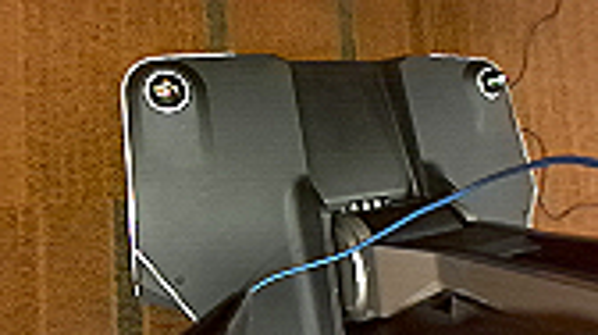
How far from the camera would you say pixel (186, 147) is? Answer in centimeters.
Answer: ~40.9 centimeters.
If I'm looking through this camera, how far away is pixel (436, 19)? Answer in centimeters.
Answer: ~92.4 centimeters.
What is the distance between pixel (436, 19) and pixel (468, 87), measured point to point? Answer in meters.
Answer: ~0.471 meters.
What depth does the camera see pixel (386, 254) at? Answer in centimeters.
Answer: ~32.9 centimeters.
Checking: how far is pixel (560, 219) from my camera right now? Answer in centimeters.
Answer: ~101.4 centimeters.
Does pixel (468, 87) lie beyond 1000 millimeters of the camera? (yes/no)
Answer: No.
